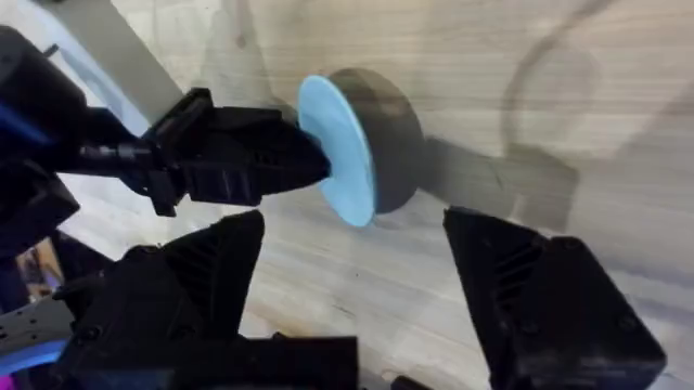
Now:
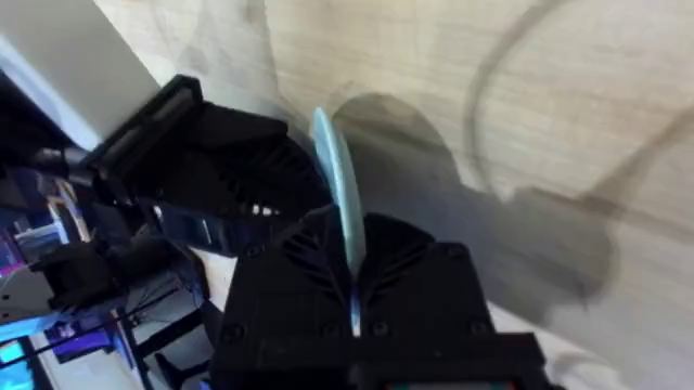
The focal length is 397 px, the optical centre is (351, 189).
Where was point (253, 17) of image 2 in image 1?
[245, 42]
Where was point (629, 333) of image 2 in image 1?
[533, 188]
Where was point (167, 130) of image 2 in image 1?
[193, 116]
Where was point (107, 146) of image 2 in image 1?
[156, 128]
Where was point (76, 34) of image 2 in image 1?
[128, 51]
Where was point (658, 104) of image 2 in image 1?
[505, 27]
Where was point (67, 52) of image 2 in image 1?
[123, 62]
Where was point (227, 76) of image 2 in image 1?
[227, 94]
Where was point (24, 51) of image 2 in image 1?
[99, 58]
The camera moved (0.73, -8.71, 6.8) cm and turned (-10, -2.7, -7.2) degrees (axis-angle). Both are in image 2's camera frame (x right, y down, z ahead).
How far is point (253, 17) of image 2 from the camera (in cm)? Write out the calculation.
In image 1: (245, 42)
Lens distortion: small
With the camera's turn undone = (245, 42) rotated by (10, 2.7, 7.2) degrees = (282, -53)
Parallax in y = -53 - 17 = -70 px
Pixels from centre = -53 - 189 = -242 px
Depth = (focal length * move down - pixels from centre * move ahead) / parallax = (397 * (-8.71) - (-242) * 6.8) / (-70) = (-3457.87 - (-1645.6)) / (-70) = -1812.27 / (-70) = 25.9 cm
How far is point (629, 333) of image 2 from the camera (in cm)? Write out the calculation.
In image 1: (533, 188)
Lens distortion: small
With the camera's turn undone = (533, 188) rotated by (10, 2.7, 7.2) degrees = (561, 142)
Parallax in y = 142 - 333 = -191 px
Pixels from centre = 142 - 189 = -47 px
Depth = (focal length * move down - pixels from centre * move ahead) / parallax = (397 * (-8.71) - (-47) * 6.8) / (-191) = (-3457.87 - (-319.6)) / (-191) = -3138.27 / (-191) = 16.4 cm
